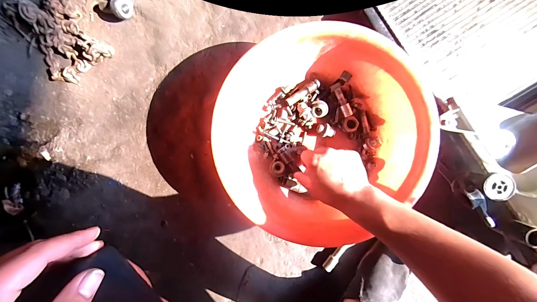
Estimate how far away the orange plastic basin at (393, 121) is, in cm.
42.8
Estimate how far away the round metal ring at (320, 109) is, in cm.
47.3
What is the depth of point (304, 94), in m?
0.468
